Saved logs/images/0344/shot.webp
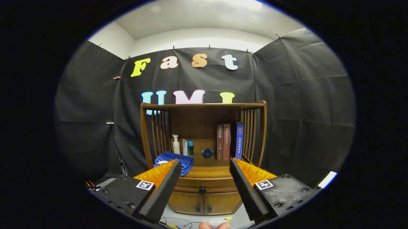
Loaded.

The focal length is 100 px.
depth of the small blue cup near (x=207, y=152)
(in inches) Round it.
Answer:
Approx. 25 in.
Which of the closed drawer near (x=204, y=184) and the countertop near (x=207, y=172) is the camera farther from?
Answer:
The countertop.
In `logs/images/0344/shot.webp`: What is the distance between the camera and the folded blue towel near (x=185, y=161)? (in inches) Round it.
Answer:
Approx. 19 in.
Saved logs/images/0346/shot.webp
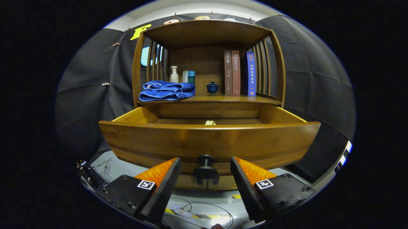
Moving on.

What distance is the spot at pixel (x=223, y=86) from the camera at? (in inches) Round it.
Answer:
Approx. 24 in.
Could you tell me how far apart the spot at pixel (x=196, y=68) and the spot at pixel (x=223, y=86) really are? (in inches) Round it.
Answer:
Approx. 8 in.
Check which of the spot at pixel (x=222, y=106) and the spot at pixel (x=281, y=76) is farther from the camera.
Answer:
The spot at pixel (x=222, y=106).
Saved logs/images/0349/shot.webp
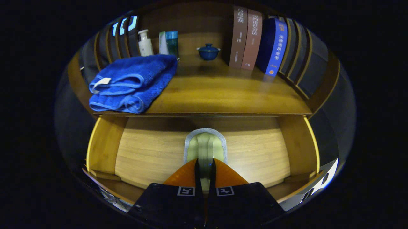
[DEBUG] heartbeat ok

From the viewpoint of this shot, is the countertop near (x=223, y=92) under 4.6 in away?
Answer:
No.
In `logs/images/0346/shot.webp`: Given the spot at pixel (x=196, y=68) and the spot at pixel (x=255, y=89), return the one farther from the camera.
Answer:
The spot at pixel (x=196, y=68).
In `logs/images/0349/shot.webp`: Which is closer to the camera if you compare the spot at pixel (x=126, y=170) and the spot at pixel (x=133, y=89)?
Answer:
The spot at pixel (x=133, y=89).
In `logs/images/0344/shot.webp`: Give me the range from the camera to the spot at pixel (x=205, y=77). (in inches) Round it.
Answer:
Approx. 45 in.
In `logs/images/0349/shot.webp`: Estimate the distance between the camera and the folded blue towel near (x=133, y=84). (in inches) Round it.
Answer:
Approx. 5 in.
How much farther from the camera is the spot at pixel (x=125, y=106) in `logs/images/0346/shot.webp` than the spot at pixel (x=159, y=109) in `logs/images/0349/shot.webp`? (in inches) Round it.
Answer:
32 in.
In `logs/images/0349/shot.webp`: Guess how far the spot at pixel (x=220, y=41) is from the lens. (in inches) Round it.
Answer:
Approx. 12 in.
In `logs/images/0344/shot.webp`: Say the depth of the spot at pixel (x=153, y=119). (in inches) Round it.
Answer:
Approx. 21 in.
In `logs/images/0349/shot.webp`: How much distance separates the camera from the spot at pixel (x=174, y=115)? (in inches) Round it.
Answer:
Approx. 6 in.
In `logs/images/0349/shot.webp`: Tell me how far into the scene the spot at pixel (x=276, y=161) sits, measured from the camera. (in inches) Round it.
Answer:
Approx. 8 in.
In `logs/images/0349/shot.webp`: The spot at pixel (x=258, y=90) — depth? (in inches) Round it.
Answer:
Approx. 8 in.
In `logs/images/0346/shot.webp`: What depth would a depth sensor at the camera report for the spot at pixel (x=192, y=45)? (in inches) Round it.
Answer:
Approx. 20 in.
